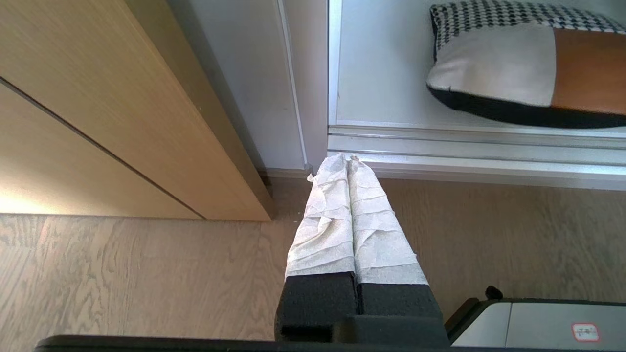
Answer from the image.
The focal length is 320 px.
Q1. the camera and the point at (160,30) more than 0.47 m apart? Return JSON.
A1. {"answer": false}

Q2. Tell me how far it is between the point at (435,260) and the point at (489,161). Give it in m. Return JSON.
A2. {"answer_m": 0.25}

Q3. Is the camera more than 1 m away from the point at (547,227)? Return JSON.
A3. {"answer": false}

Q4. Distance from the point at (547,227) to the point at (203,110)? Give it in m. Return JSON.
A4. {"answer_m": 0.78}

